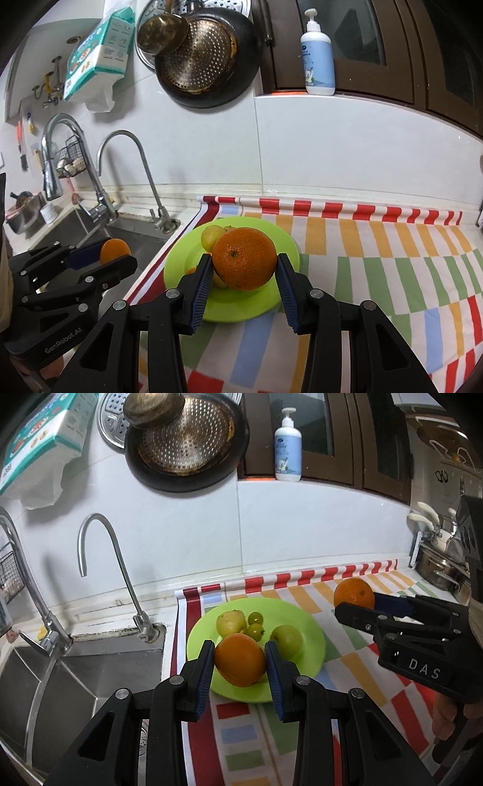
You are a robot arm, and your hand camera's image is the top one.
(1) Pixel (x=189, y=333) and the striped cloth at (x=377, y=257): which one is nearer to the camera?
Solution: Pixel (x=189, y=333)
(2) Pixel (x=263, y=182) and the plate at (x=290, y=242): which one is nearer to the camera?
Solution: The plate at (x=290, y=242)
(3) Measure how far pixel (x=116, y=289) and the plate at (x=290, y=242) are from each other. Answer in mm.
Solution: Approximately 347 mm
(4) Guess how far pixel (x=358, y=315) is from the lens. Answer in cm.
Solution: Approximately 6.1 cm
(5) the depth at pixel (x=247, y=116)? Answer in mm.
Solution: Approximately 329 mm
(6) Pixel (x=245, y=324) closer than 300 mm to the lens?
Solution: Yes
